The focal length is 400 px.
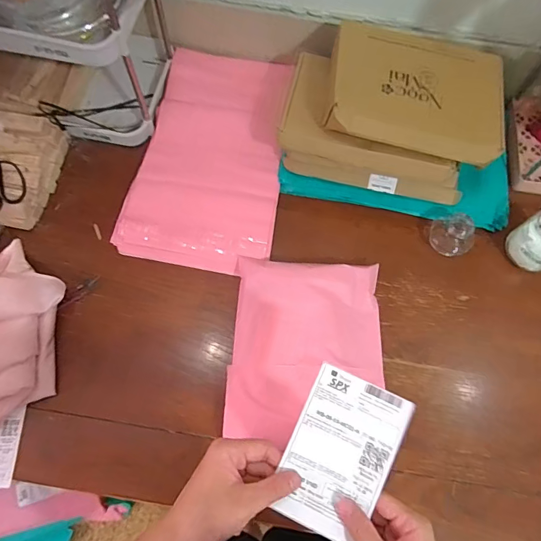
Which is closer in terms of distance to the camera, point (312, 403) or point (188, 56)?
point (312, 403)

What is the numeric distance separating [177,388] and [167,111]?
1.759 feet

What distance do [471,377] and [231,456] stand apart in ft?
1.496

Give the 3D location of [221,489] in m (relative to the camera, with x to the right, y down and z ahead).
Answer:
(-0.046, 0.204, 0.374)

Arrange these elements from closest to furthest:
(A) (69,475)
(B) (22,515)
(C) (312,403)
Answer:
(C) (312,403), (A) (69,475), (B) (22,515)

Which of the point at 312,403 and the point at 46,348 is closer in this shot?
the point at 312,403

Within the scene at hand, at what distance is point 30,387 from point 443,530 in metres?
0.641

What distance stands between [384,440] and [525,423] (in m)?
0.372

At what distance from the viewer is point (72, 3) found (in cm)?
63.5

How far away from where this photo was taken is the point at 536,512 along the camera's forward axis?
59.0 centimetres

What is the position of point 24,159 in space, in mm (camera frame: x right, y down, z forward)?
(-445, -201, 729)

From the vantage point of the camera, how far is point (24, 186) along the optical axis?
2.294 ft

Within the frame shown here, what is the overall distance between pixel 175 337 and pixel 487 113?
2.108 ft

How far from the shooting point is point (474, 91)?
2.283 ft

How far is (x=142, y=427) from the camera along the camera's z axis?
60.9 cm

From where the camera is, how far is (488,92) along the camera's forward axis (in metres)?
0.696

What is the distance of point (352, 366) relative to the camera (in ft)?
2.026

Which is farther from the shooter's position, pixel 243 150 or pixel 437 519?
pixel 243 150

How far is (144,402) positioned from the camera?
61.9 cm

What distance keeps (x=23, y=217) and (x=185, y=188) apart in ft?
0.932

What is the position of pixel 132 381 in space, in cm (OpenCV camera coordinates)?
(-21.3, 17.1, 62.2)

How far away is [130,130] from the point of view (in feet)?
2.593

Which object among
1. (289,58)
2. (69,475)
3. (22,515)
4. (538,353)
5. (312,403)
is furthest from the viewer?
(22,515)
